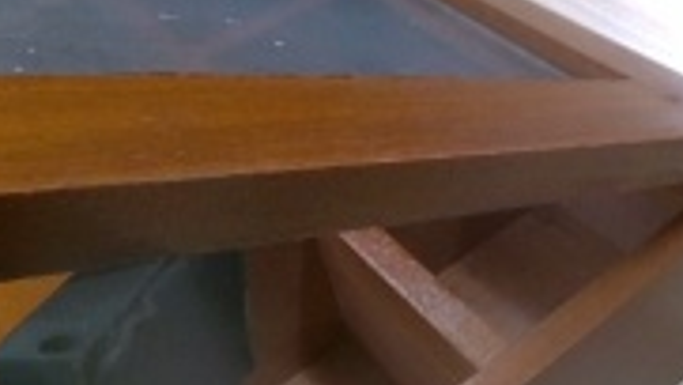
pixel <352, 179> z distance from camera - 92 mm
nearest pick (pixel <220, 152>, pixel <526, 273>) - pixel <220, 152>
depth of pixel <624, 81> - 170 mm
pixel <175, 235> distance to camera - 83 mm
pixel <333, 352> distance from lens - 207 mm
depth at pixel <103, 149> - 83 mm
